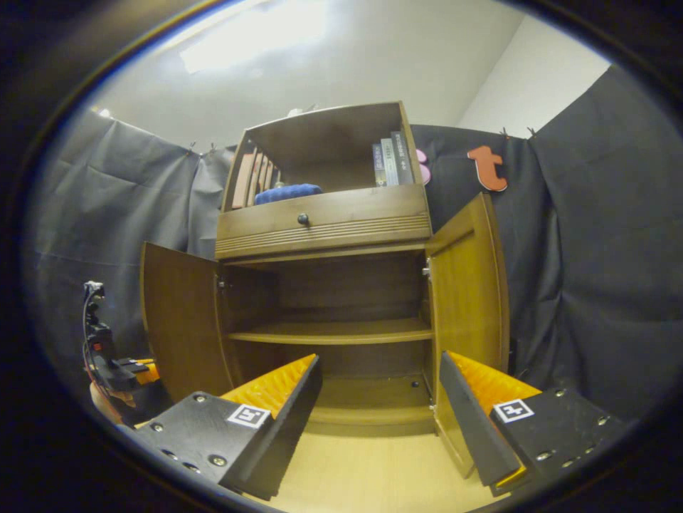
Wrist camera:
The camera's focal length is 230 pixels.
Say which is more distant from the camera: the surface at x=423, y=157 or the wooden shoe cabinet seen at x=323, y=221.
surface at x=423, y=157
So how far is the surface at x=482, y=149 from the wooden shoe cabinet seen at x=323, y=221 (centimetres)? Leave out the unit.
94.0
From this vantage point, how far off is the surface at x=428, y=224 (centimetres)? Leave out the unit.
47.0
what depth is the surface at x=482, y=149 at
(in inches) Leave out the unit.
33.4
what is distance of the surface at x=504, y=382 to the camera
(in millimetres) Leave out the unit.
80
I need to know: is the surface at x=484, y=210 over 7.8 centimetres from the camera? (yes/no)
Yes
